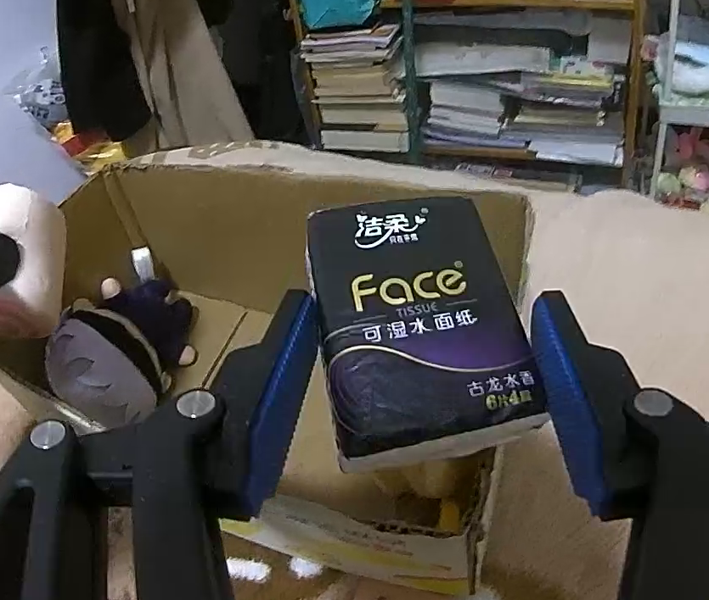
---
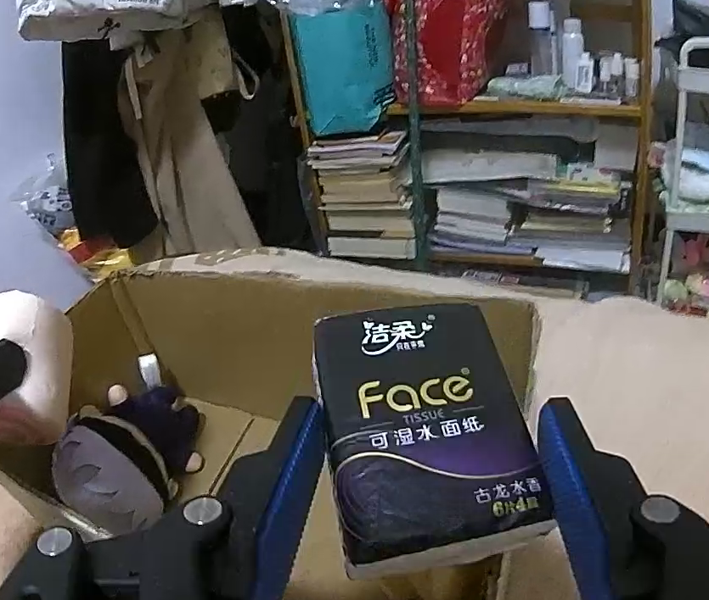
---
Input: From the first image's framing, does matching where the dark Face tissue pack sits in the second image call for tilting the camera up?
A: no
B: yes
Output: B
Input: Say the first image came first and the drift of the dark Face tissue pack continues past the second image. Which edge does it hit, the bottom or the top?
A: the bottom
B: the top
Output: A
